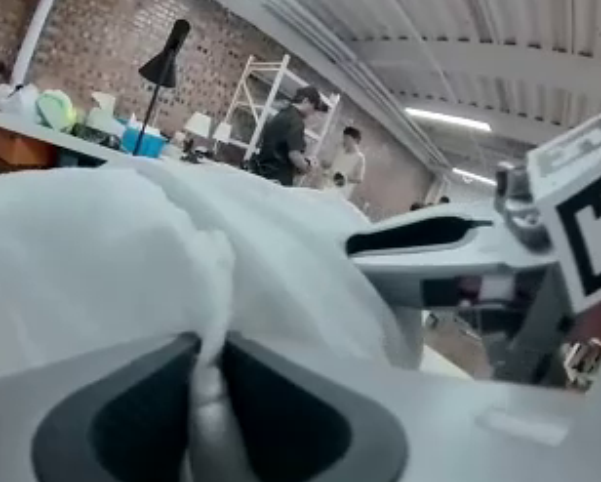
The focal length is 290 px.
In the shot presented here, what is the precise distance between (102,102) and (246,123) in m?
2.798

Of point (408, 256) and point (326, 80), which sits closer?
point (408, 256)

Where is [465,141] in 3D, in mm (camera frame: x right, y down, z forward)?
(3267, -1767, 5554)

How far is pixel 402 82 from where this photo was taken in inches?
175.91

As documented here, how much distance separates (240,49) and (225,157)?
4.062ft

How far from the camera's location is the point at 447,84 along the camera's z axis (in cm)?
321.0

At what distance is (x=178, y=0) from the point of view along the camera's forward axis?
6.837ft

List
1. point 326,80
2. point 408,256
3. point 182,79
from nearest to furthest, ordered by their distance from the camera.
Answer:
point 408,256
point 182,79
point 326,80

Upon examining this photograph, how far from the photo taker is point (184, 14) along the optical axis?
218.7 cm

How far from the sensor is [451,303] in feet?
0.581

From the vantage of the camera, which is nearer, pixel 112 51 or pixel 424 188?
pixel 112 51

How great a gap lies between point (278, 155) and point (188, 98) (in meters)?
1.266

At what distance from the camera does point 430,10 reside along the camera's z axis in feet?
8.157

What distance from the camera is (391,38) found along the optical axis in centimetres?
327.9

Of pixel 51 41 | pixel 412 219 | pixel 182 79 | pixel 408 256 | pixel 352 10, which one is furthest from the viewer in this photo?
pixel 352 10

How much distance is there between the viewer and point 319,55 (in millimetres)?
3527

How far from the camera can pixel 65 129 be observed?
0.513m

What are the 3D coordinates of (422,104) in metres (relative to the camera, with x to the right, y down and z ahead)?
(2.142, -2.167, 4.748)

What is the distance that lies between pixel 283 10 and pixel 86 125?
9.896 ft

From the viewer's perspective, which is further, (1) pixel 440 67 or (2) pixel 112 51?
(1) pixel 440 67

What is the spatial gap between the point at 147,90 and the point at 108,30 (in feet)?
2.251

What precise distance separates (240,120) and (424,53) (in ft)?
7.558

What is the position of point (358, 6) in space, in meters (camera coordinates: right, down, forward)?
(0.811, -2.509, 2.780)
